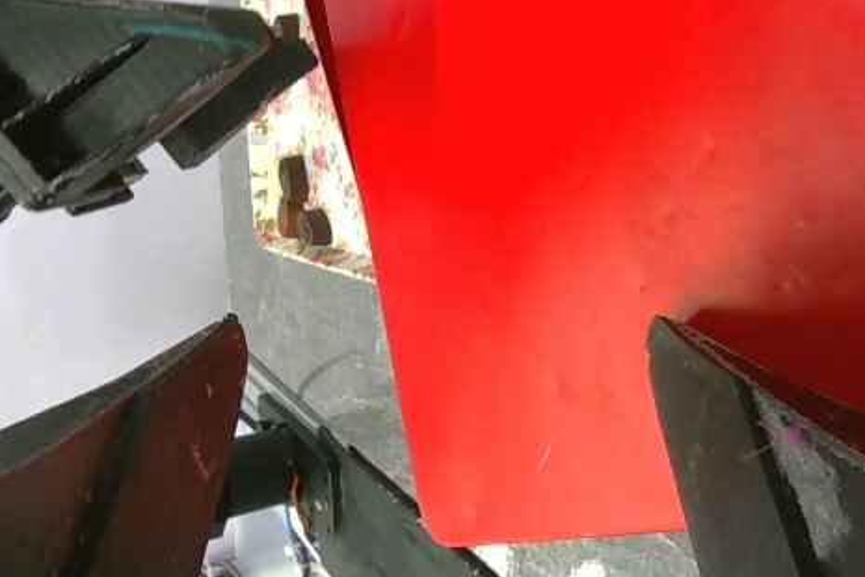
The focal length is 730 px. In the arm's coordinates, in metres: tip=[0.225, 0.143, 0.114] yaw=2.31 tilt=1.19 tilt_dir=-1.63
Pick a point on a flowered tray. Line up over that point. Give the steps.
Flowered tray: at (298, 123)
Spot straight below the gripper: (598, 313)
Gap right in the image ≈ -0.401 m
Gap up in the image ≈ 0.052 m
Image right, in the arm's axes = (cos(yaw), sin(yaw)) = (cos(2.31), sin(2.31)) = (-0.674, 0.739)
Image up, in the arm's axes = (-sin(yaw), cos(yaw)) = (-0.739, -0.674)
Move = gap right · image right + gap up · image up = -0.401 · (-0.674, 0.739) + 0.052 · (-0.739, -0.674) = (0.232, -0.331) m
Target = tip + move = (0.225, 0.143) + (0.232, -0.331) = (0.457, -0.188) m
Distance to move = √(0.232² + (-0.331)²) = 0.404 m
Already lined up (within 0.02 m)? 0.404 ≥ 0.02, so no
